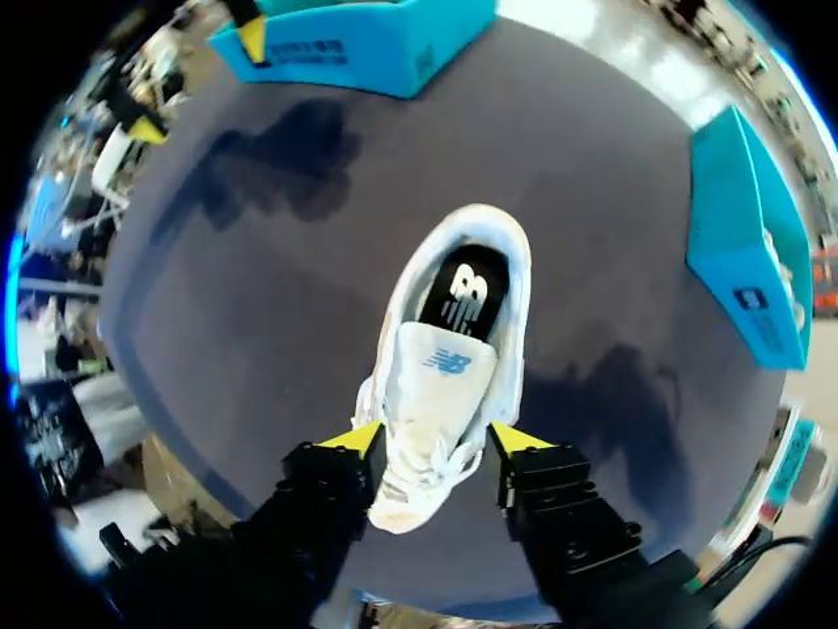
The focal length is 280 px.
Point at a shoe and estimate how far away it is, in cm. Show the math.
Position in the image: (447, 379)
Endpoints: (377, 347), (520, 396)
Apparent span = √((520 - 377)² + (396 - 347)²) = 151 px
Real span ≈ 9.3 cm
Depth = focal length · real span / apparent span = 280 · 9.3 / 151 = 17.2 cm
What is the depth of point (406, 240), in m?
0.256
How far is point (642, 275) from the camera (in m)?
0.253
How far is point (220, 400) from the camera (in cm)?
26.1
